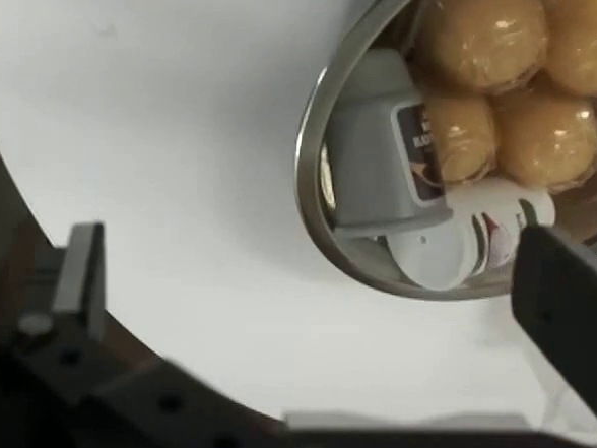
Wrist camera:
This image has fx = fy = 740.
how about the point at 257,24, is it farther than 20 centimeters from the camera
Yes
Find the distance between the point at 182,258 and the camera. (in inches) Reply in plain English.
The point at 182,258 appears at a camera distance of 16.6 inches.
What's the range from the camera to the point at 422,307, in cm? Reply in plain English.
Looking through the camera, the point at 422,307 is about 51.7 centimeters away.
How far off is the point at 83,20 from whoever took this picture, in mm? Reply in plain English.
Relative to the camera, the point at 83,20 sits at a depth of 304 millimeters.
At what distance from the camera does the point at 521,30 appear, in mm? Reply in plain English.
The distance from the camera to the point at 521,30 is 324 millimeters.
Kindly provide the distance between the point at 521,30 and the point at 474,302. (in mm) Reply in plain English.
distance from the point at 521,30 to the point at 474,302 is roughly 243 millimeters
